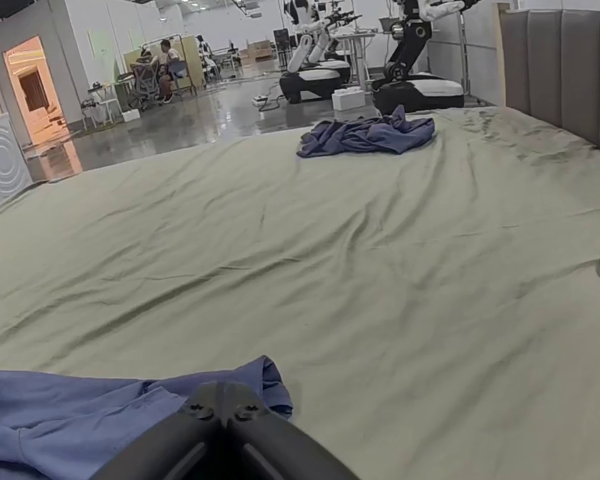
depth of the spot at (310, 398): 0.296 m
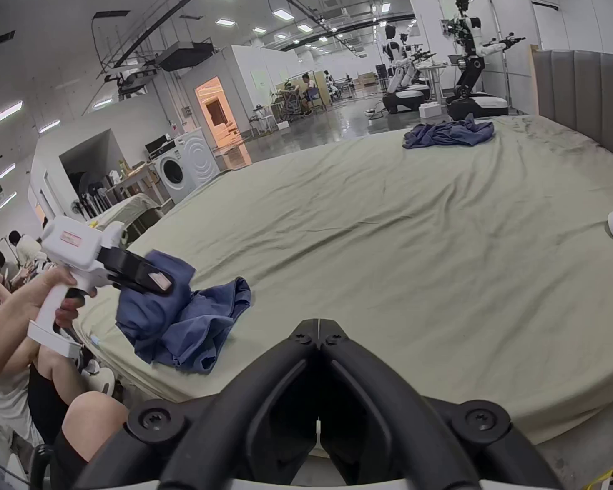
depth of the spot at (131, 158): 5.604 m
